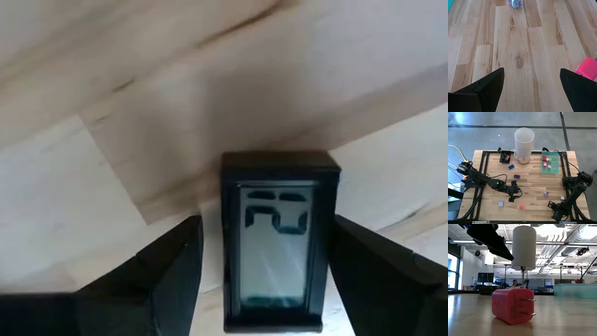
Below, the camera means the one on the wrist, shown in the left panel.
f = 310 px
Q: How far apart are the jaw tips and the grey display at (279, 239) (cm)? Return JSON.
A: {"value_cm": 1.0}
